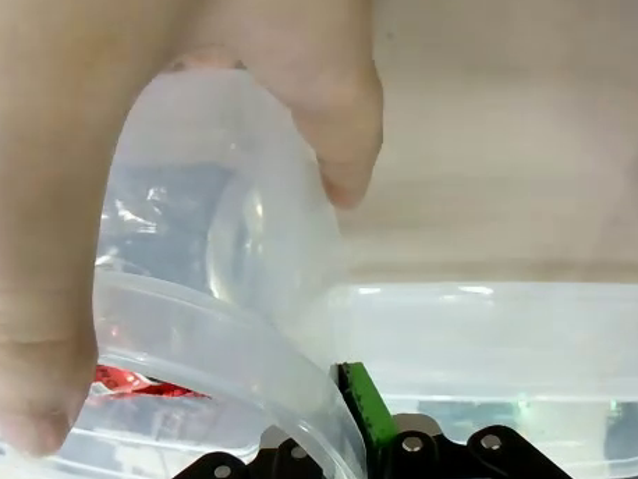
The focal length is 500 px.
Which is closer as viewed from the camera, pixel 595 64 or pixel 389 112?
pixel 595 64

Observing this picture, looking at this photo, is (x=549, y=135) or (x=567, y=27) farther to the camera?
(x=549, y=135)

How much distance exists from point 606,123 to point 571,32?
5.8 centimetres

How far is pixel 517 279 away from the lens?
34.4 centimetres

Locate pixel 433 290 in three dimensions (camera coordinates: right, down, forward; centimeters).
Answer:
(8.5, 3.7, 36.5)

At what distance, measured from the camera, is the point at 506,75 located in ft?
0.743

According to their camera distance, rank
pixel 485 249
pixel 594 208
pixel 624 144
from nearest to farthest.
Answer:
pixel 624 144 < pixel 594 208 < pixel 485 249

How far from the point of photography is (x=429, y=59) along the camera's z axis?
0.228 metres

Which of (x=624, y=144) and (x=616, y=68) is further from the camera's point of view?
(x=624, y=144)

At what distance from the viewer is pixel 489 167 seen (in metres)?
0.272

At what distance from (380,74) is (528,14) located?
0.078 metres

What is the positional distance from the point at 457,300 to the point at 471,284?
16 mm

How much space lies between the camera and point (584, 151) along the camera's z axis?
24.9 cm

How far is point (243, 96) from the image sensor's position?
0.251 m

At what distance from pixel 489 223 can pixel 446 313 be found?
0.090 m

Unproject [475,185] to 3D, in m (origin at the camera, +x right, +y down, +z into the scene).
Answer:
(0.091, -0.032, 0.285)

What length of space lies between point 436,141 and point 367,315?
16.3 centimetres

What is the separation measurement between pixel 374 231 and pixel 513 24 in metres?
0.165

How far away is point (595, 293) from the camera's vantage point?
1.098ft

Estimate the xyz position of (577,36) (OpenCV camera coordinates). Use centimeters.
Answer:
(11.8, -9.6, 20.1)

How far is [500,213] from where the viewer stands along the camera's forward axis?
29.7 centimetres

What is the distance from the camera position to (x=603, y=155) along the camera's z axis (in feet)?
0.815

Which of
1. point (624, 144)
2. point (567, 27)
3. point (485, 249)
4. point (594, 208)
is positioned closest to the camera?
point (567, 27)
